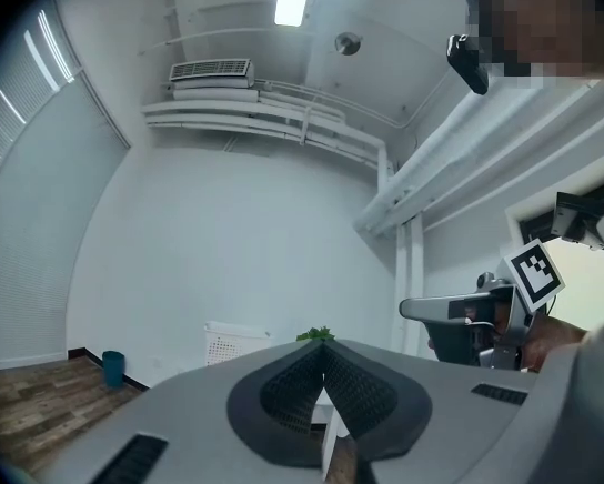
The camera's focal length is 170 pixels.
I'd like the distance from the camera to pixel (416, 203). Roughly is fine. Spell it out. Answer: one hundred three centimetres
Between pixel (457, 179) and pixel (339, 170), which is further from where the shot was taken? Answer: pixel (339, 170)
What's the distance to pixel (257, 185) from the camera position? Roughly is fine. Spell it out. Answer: one hundred seventy centimetres
